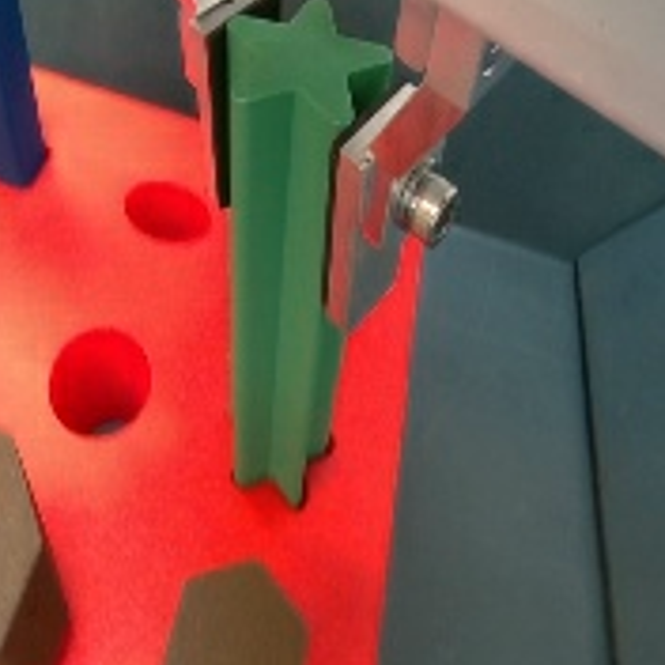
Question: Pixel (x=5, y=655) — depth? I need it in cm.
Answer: 11.8 cm.

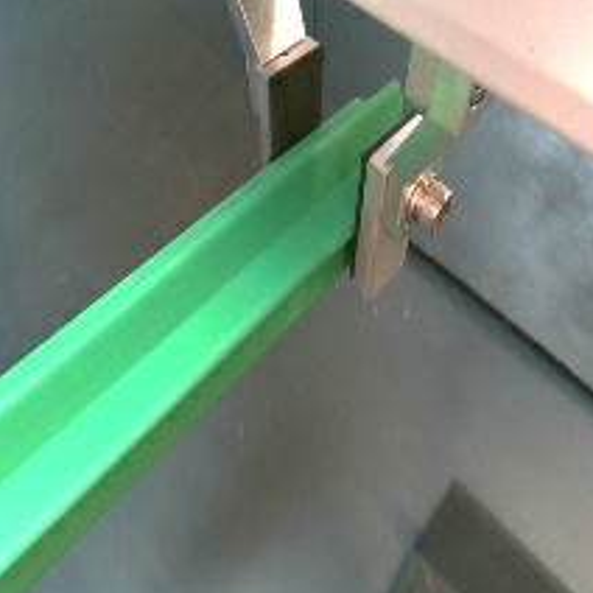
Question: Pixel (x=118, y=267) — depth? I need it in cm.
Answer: 29.5 cm.

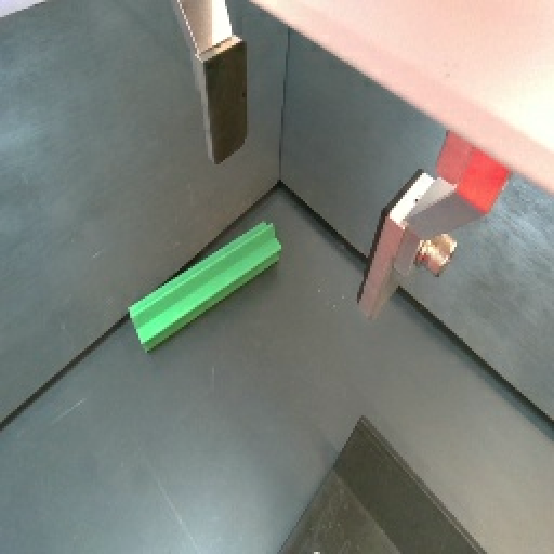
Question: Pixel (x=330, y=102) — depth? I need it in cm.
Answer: 37.9 cm.

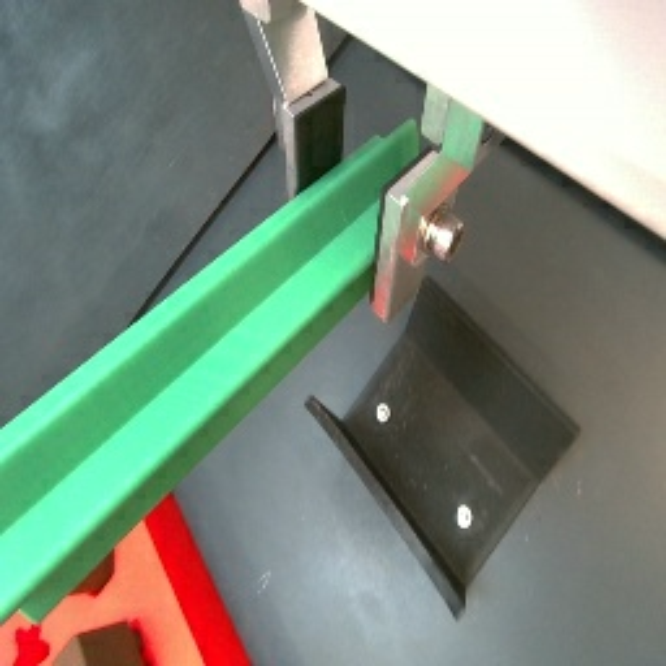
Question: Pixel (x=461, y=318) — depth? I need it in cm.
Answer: 27.2 cm.

